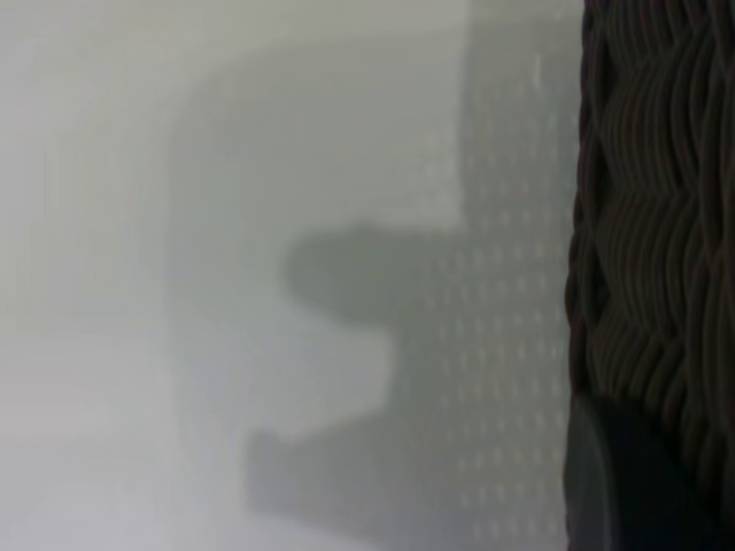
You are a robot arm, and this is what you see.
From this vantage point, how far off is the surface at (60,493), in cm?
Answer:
It's roughly 25.0 centimeters from the lens.
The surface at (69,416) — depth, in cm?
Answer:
I'd say 25.1 centimeters.
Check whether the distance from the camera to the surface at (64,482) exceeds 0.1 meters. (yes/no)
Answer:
Yes.
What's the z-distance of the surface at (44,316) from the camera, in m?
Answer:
0.254 meters or so.
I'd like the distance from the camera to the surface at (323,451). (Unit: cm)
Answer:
The camera is 24.3 centimeters from the surface at (323,451).
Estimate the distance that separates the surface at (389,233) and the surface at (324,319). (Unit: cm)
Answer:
It comes to 3.8 centimeters.
